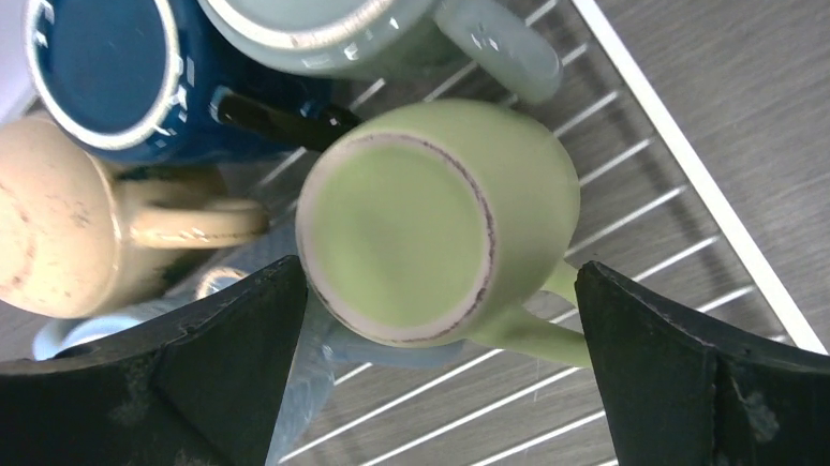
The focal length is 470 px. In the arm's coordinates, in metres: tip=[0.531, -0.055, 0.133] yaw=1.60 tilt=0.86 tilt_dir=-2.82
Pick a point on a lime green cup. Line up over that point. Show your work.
Lime green cup: at (440, 204)
Spot straight below the gripper: (439, 270)
Error right in the image ≈ 0.012 m
Error up in the image ≈ 0.023 m
Image right, in the arm's axes = (cos(yaw), sin(yaw)) = (cos(1.60), sin(1.60)) = (-0.029, 1.000)
Image up, in the arm's axes = (-sin(yaw), cos(yaw)) = (-1.000, -0.029)
Move = error right × image right + error up × image up = 0.012 × (-0.029, 1.000) + 0.023 × (-1.000, -0.029) = (-0.023, 0.011) m
New position = tip + move = (0.531, -0.055) + (-0.023, 0.011) = (0.508, -0.044) m
Length of the move = √((-0.023)² + 0.011²) = 0.025 m
Lined up already (within 0.02 m)? 0.025 ≥ 0.02, so no
